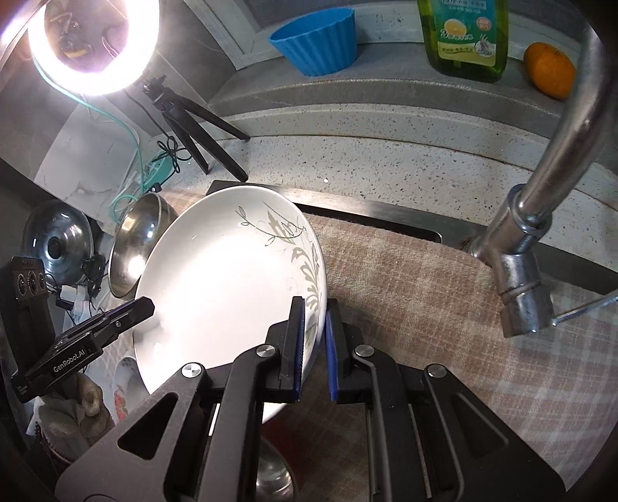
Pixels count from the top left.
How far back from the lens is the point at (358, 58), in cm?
Approximately 23.0 cm
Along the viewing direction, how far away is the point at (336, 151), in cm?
Approximately 29.6 cm
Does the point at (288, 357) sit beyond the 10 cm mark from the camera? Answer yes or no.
No
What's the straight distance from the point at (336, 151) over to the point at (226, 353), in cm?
Approximately 26.4 cm
